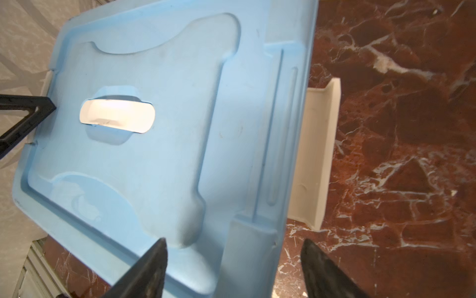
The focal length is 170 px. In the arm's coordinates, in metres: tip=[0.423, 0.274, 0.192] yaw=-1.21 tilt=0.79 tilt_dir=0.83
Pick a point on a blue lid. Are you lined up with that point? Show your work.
Blue lid: pixel (192, 181)
Going straight down, the gripper lands at: (229, 245)
Error right in the image ~ -0.026 m
Error up in the image ~ 0.034 m
Image right, in the arm's axes = (cos(yaw), sin(yaw)) = (cos(-1.21), sin(-1.21)) = (0.353, -0.936)
Image up, in the arm's axes = (-sin(yaw), cos(yaw)) = (0.936, 0.353)
Move = error right * image right + error up * image up = -0.026 * (0.353, -0.936) + 0.034 * (0.936, 0.353) = (0.023, 0.036) m
Target = tip + move = (0.423, 0.274) + (0.023, 0.036) = (0.446, 0.310) m
Distance to move = sqrt(0.023**2 + 0.036**2) = 0.043 m
Lined up (within 0.02 m)? 0.043 >= 0.02, so no
